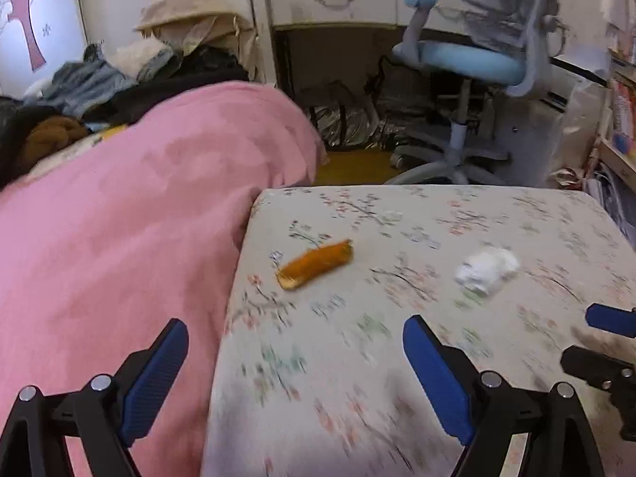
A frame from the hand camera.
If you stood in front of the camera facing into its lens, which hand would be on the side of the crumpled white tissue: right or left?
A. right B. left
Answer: B
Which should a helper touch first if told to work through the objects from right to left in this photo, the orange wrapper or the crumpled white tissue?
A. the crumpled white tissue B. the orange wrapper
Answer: A
